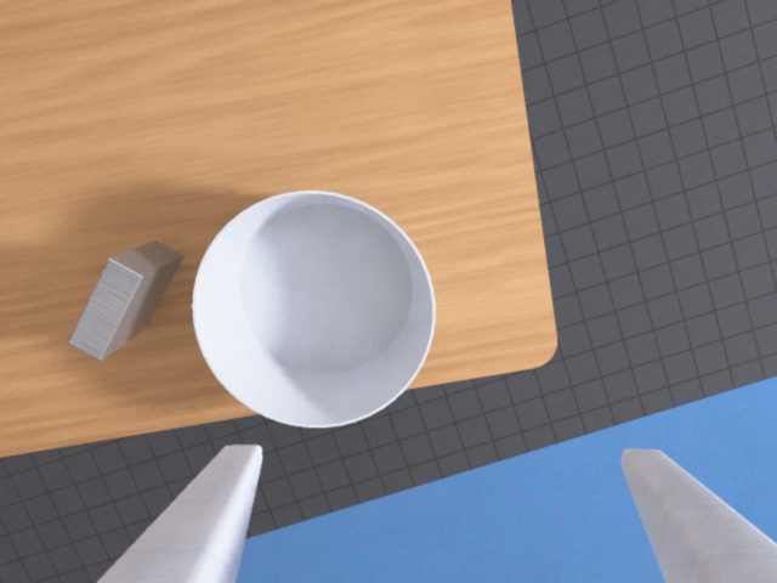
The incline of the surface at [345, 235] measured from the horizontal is 0°.
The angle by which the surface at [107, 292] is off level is 0°.
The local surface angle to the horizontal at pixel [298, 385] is 80°.
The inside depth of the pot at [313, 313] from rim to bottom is 5.7 cm.
